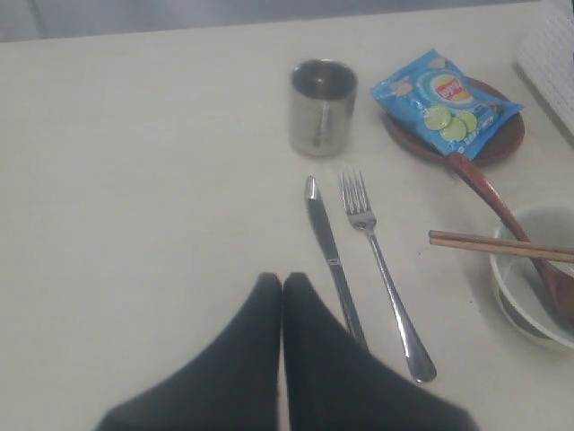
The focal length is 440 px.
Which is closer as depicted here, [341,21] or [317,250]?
[317,250]

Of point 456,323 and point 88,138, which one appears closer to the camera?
point 456,323

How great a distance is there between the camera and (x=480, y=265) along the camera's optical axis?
15.60 inches

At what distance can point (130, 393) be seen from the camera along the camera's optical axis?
32.3 centimetres

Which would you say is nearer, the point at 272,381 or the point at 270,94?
the point at 272,381

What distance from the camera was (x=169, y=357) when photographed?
340 mm

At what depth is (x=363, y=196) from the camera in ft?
1.443

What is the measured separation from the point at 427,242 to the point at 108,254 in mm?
289

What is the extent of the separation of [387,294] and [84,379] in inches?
9.64

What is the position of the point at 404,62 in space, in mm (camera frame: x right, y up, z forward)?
(158, 177, 591)

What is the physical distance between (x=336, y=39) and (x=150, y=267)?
16.31 inches

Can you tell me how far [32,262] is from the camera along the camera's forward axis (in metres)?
0.389

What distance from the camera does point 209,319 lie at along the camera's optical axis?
359 mm

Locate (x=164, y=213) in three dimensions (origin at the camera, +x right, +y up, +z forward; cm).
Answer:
(-11.6, -1.7, 42.5)

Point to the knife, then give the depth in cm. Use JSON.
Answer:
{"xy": [324, 242], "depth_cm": 40.4}

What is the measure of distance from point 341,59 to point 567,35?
266mm

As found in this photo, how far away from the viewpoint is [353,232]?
41.5 cm

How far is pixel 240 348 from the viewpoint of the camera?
0.252 ft
